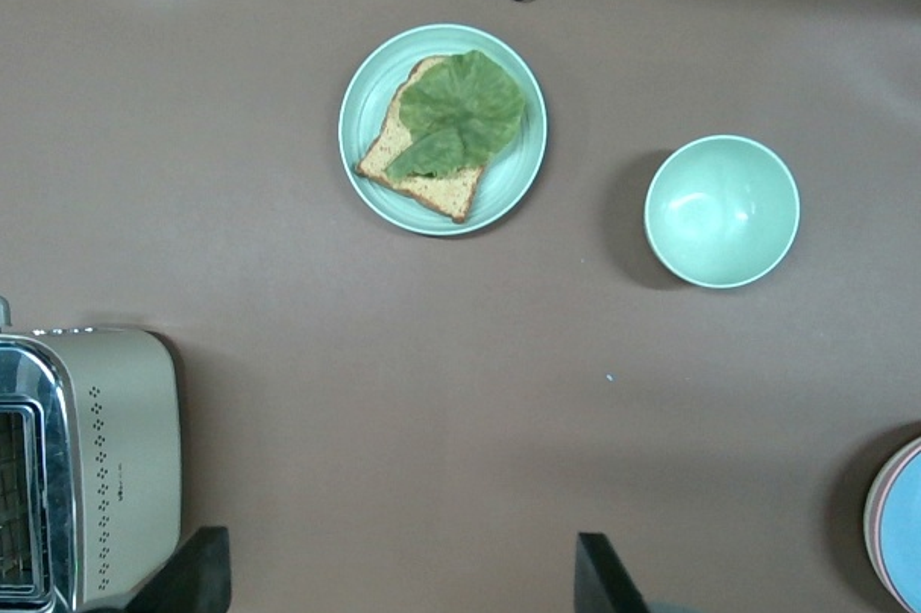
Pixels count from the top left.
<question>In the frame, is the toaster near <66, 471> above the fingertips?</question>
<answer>Yes.</answer>
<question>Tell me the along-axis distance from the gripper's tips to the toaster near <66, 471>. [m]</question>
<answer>Approximately 0.269 m.</answer>
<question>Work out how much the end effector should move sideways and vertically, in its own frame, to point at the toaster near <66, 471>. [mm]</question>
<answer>To center the toaster near <66, 471> on the tool axis, the gripper moves 271 mm left and 59 mm down.</answer>
